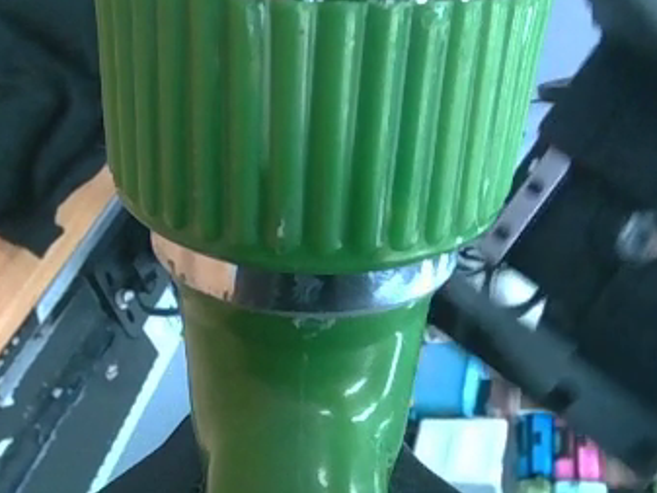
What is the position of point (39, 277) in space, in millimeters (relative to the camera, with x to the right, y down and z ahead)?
(-178, 19, 509)

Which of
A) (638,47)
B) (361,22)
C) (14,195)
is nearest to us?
(361,22)

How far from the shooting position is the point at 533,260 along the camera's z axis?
11.47 inches

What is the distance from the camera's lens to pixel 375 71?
2.68 inches

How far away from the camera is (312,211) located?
72mm

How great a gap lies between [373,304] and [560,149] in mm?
226

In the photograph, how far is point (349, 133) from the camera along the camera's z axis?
0.229 ft

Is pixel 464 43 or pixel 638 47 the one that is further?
pixel 638 47

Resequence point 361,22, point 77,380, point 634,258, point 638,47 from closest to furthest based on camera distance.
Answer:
point 361,22 < point 638,47 < point 634,258 < point 77,380

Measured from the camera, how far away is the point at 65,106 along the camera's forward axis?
1.655 feet

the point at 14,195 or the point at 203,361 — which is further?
the point at 14,195

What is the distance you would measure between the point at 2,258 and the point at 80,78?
123 mm

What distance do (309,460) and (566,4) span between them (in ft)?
2.543

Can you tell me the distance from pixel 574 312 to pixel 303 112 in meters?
0.235

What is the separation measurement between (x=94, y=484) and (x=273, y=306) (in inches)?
20.03

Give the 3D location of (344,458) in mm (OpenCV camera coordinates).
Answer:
(1, 21, 81)

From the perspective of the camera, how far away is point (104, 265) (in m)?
0.567

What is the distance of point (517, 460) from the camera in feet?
13.336

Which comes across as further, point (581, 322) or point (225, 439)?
point (581, 322)

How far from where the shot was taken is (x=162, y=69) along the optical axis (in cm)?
7.1

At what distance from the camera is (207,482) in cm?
8.5

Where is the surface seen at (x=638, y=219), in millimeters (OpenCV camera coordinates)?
(102, -9, 281)

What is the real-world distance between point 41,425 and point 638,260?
1.201ft
